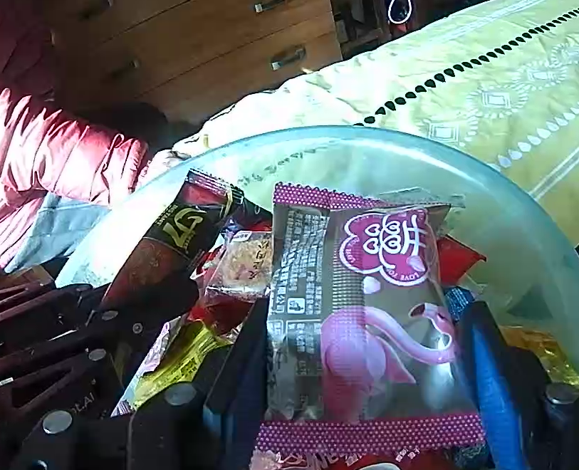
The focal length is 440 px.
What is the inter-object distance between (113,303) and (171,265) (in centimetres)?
3.3

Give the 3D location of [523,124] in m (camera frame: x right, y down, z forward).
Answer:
(0.267, -0.126, 0.443)

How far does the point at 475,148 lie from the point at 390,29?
973 mm

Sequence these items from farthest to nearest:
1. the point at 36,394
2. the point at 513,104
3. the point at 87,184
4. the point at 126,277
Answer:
the point at 87,184 → the point at 513,104 → the point at 126,277 → the point at 36,394

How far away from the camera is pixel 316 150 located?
32.8cm

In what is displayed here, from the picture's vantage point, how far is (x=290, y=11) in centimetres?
106.2

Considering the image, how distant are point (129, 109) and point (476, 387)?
1.009 meters

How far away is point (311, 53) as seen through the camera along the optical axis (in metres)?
1.162

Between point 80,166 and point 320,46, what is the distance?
84.6 centimetres

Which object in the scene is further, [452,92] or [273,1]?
[273,1]

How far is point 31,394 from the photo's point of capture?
0.411ft

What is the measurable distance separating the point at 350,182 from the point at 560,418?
0.868ft

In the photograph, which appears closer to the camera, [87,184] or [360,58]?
[87,184]

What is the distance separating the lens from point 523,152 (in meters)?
0.415

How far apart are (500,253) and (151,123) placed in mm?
840

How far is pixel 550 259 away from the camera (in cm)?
21.0

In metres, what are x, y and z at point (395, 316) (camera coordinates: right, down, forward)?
(0.025, 0.019, 0.100)

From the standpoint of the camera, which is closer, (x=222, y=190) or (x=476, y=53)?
(x=222, y=190)

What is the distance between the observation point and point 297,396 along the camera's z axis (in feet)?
0.318

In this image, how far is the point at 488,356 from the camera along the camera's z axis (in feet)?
0.275

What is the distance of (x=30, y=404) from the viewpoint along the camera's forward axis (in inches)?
4.46

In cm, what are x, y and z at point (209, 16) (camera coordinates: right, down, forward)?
(-22.0, -53.6, 99.2)

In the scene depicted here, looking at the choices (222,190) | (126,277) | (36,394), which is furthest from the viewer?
(222,190)
